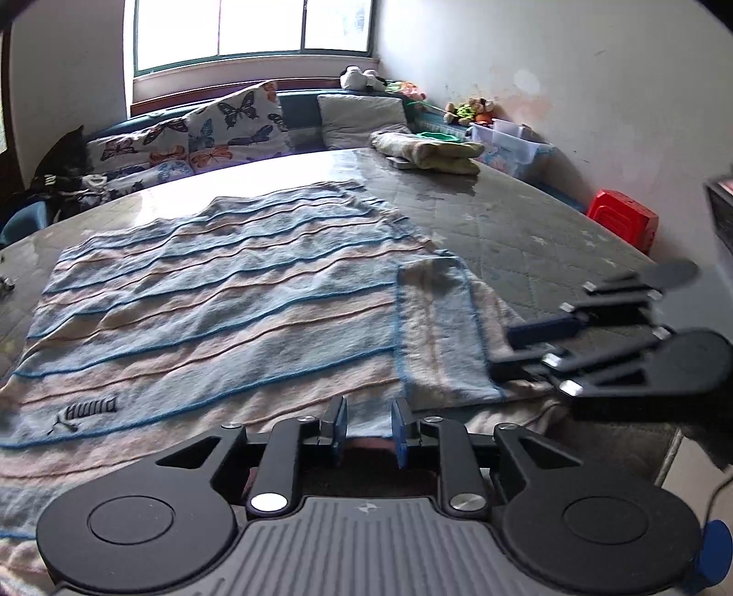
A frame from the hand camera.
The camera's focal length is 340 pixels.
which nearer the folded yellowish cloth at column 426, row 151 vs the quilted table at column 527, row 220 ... quilted table
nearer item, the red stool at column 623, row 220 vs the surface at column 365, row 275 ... surface at column 365, row 275
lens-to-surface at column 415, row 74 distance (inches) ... 86.8
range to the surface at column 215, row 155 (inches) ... 60.0
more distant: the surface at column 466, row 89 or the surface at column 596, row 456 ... surface at column 466, row 89
